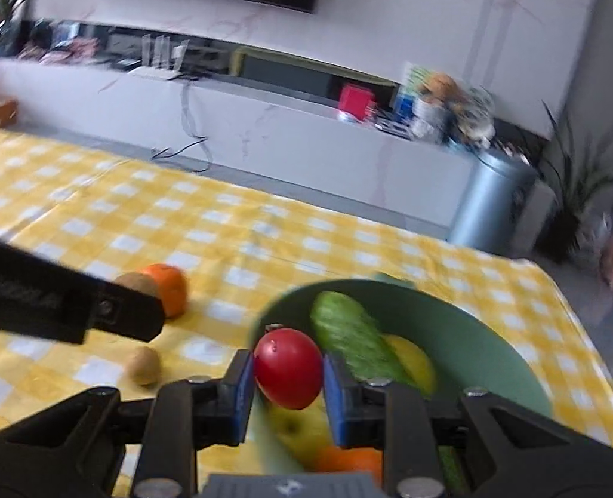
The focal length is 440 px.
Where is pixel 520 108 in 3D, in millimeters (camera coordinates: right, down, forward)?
(972, -633, 1793)

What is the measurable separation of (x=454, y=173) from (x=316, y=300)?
1.569m

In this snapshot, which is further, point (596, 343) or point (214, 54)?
point (214, 54)

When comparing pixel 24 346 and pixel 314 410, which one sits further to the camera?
pixel 24 346

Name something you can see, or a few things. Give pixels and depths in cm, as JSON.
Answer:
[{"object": "small glossy red tomato", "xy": [288, 377], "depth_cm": 13.2}]

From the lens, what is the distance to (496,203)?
4.923 ft

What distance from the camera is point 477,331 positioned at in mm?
306

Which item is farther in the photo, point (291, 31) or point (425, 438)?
point (291, 31)

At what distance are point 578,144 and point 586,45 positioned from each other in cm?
48.0

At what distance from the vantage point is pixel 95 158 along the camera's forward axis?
59.1cm

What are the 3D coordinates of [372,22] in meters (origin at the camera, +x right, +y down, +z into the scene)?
(0.281, -0.946, 1.698)

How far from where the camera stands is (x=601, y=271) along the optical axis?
182.9 centimetres

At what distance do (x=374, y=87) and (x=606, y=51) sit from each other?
1172mm

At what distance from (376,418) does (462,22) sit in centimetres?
196.7

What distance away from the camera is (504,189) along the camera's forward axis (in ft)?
4.828

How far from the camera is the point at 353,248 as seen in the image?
1.767 ft

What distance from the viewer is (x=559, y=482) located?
0.174ft

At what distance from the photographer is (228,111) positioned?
1.687 meters
